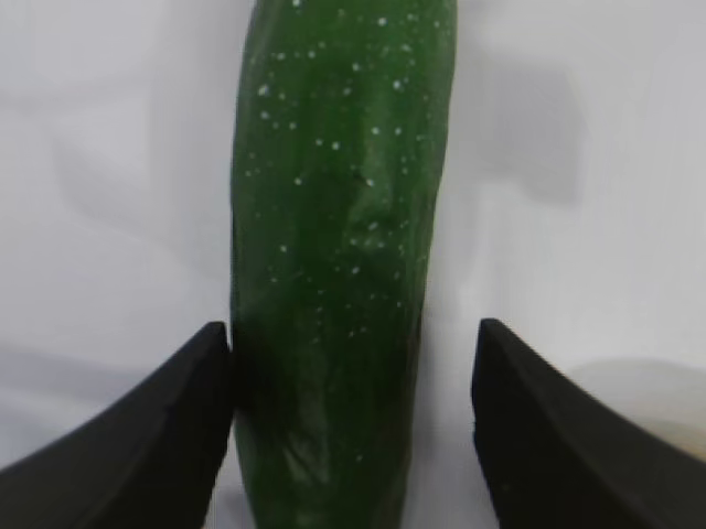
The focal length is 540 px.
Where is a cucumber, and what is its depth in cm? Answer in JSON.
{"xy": [337, 254], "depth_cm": 10.1}
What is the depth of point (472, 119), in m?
0.135
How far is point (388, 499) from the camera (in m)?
0.125
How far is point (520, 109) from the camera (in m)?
0.133
